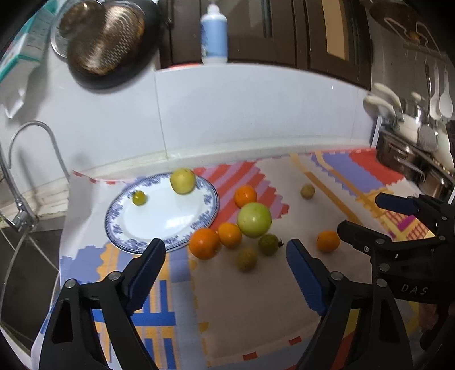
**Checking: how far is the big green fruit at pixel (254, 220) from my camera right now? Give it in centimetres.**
Approximately 22.4 centimetres

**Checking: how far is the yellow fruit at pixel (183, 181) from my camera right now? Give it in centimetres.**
Approximately 31.4 centimetres

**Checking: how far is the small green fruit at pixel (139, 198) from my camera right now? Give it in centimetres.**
Approximately 30.4 centimetres

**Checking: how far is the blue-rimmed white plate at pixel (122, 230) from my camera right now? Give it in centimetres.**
Approximately 25.4 centimetres

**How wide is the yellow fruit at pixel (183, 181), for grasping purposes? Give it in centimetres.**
Approximately 4.9 centimetres

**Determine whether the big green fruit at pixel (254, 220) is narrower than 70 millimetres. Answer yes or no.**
Yes

